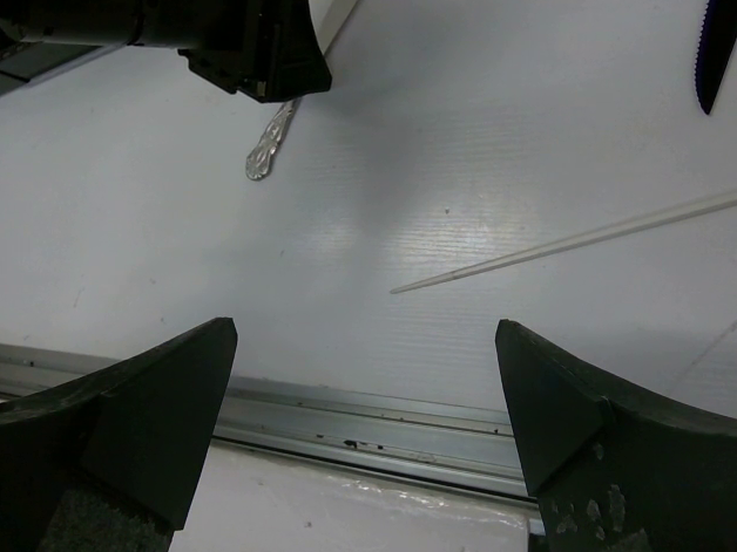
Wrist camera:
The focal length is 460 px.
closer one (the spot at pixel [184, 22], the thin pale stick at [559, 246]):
spot at pixel [184, 22]
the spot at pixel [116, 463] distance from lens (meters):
0.09
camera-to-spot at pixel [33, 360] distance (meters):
0.57
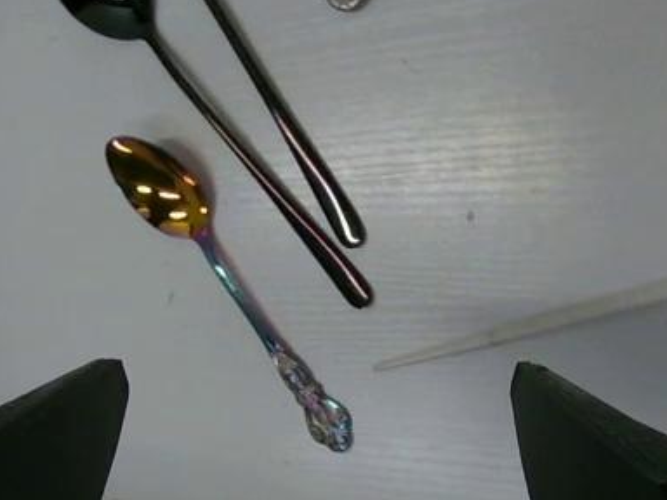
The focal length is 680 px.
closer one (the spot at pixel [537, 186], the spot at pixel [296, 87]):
spot at pixel [537, 186]
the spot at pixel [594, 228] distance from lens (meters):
0.23
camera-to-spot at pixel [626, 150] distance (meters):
0.22
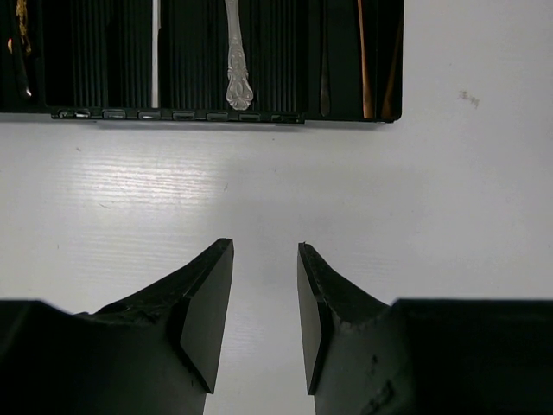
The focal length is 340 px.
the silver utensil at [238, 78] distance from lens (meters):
0.32
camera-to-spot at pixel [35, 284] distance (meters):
0.31
